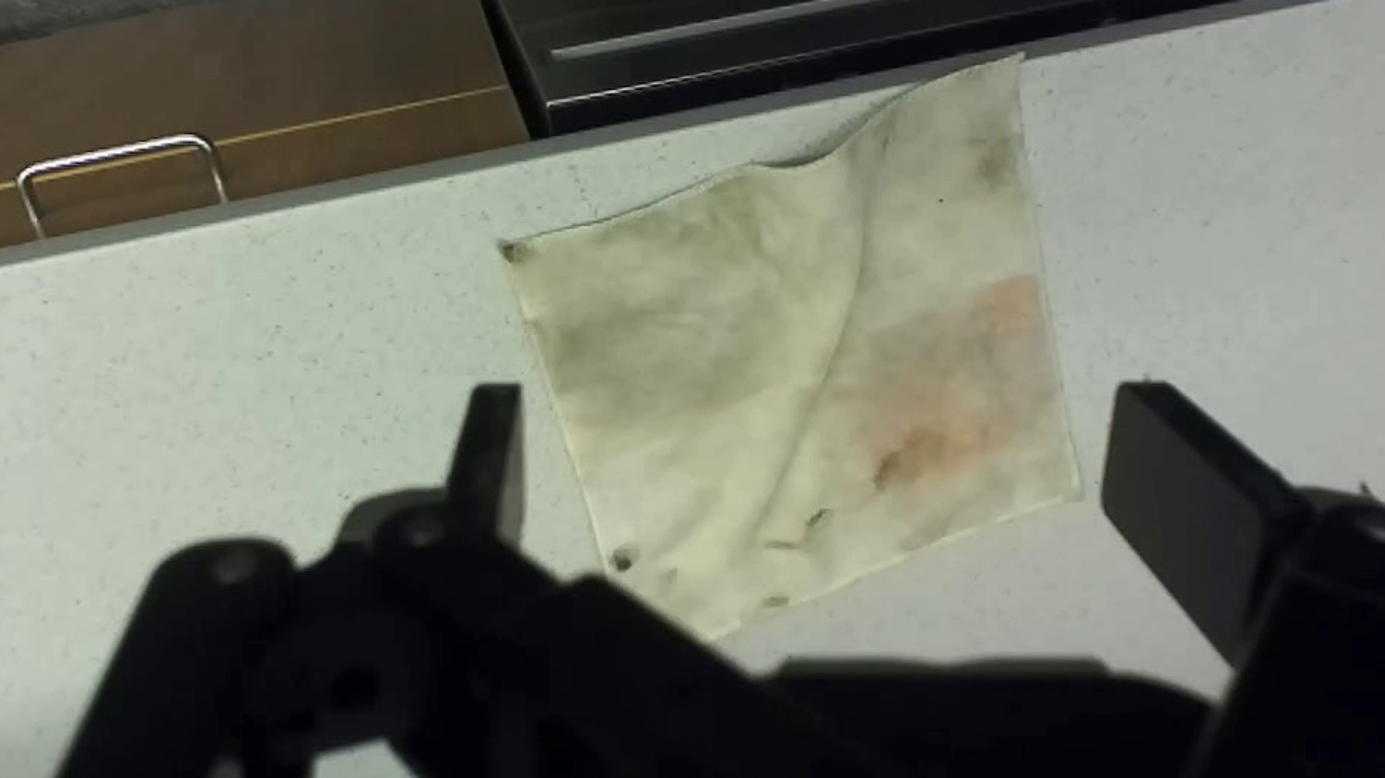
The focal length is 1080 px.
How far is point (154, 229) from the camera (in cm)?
51.8
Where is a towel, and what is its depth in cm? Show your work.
Pixel: (790, 324)
Opposite edges: (570, 455), (1039, 275)
Size in the image = √((1039 - 570)² + (455 - 275)²) = 502 px
Actual size ≈ 27.4 cm
Depth = focal length · actual size / size in the image = 1080 · 27.4 / 502 = 58.9 cm
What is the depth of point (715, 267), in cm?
55.8
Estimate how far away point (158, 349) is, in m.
0.535
